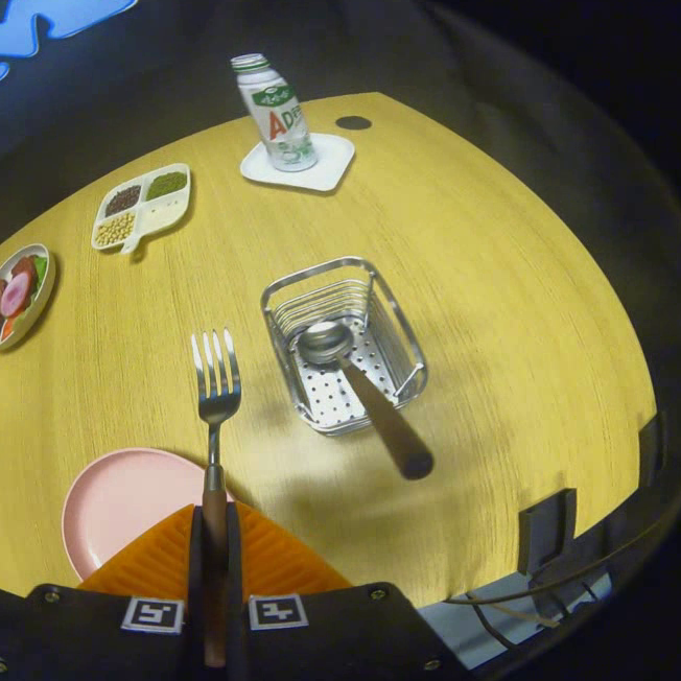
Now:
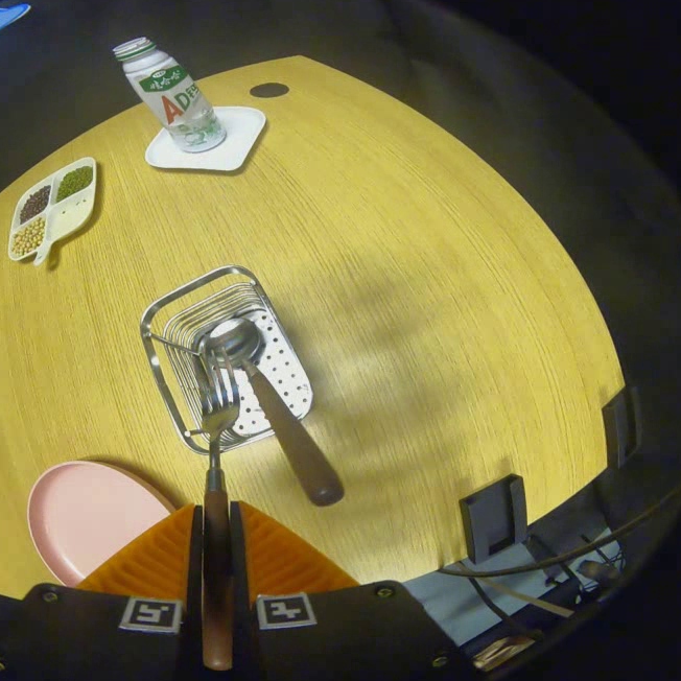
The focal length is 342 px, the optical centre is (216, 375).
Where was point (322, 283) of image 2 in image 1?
[409, 298]
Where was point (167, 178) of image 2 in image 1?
[261, 191]
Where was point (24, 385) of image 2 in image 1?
[88, 370]
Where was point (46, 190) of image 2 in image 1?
[135, 189]
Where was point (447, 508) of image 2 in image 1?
[508, 519]
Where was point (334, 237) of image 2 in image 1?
[420, 260]
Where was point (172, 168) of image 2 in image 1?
[267, 183]
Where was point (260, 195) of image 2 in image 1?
[352, 216]
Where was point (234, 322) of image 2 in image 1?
[329, 323]
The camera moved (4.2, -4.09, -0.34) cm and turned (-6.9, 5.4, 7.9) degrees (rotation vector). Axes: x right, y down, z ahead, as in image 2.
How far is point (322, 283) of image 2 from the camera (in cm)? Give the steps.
Same point in image 1: (409, 298)
Lens distortion: too large to triangulate
Depth by eye ≈ 26.4 cm
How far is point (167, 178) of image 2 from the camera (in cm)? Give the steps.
Same point in image 1: (261, 191)
Lens distortion: too large to triangulate
Depth by eye ≈ 33.8 cm
